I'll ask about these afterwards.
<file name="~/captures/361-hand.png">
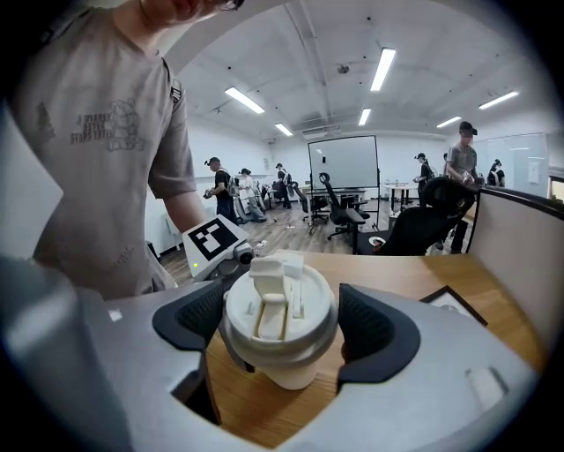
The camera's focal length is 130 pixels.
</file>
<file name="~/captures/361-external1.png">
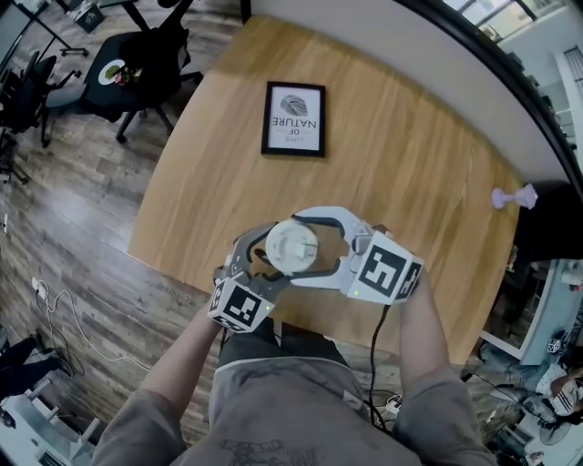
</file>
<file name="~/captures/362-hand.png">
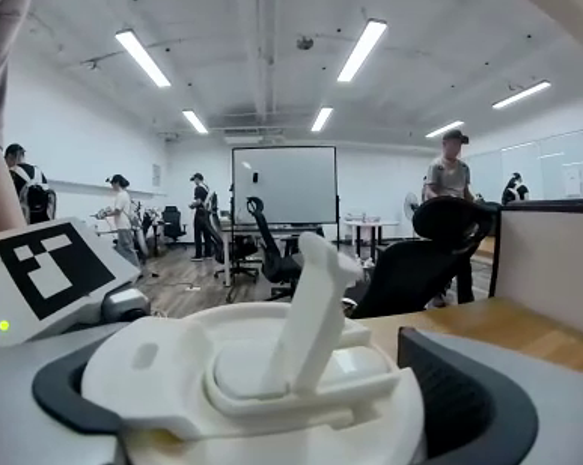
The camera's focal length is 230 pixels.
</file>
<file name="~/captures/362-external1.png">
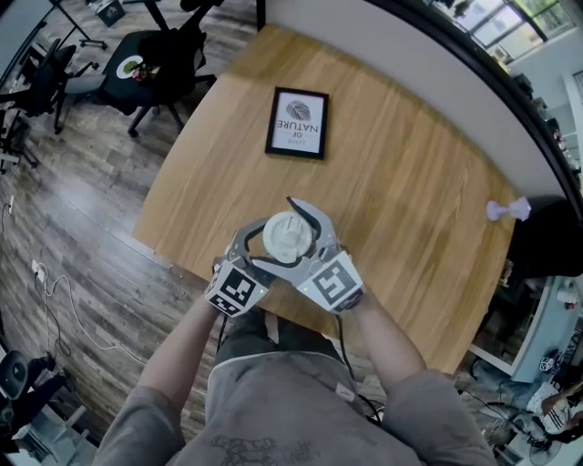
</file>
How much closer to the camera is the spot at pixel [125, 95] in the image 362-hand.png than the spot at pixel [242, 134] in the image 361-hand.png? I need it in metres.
1.0m.
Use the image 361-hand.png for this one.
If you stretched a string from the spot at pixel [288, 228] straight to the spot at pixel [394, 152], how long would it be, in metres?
Approx. 5.1m.
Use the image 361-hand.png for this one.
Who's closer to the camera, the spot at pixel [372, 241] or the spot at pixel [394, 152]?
The spot at pixel [372, 241].
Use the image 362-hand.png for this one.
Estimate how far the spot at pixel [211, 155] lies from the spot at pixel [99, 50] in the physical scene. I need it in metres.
Approx. 3.6m.
